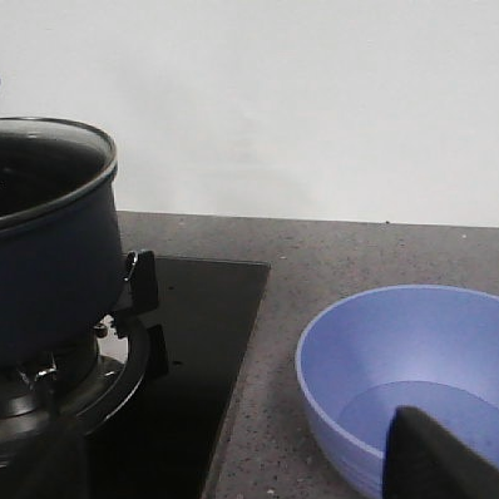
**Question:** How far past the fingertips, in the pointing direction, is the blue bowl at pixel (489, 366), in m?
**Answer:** around 0.227 m

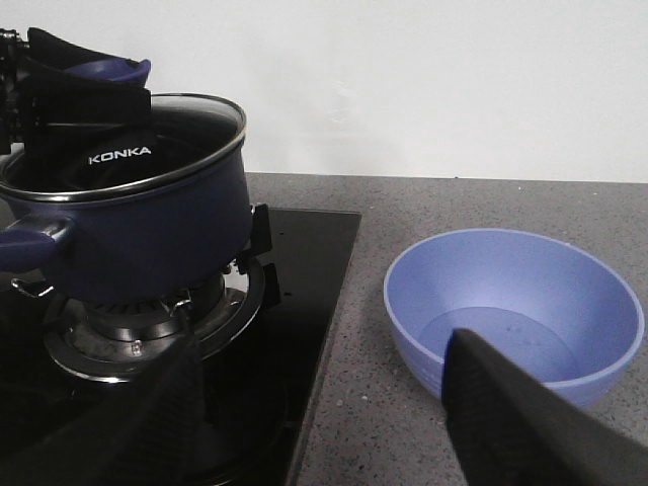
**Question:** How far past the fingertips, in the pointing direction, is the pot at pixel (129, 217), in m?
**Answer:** around 0.182 m

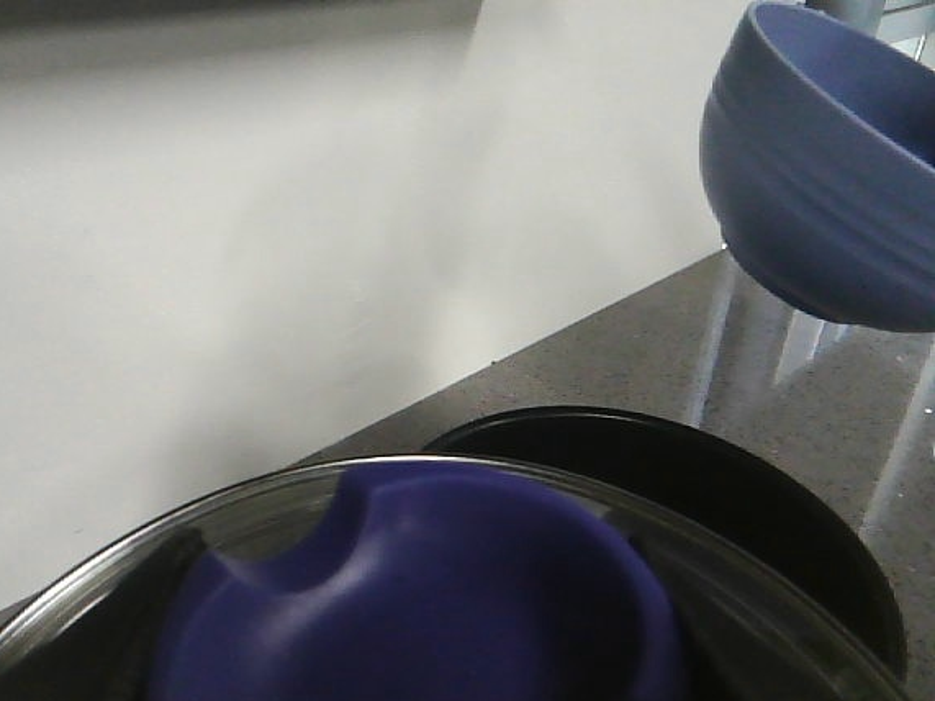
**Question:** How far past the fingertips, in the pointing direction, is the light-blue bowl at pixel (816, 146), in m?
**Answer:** around 0.166 m

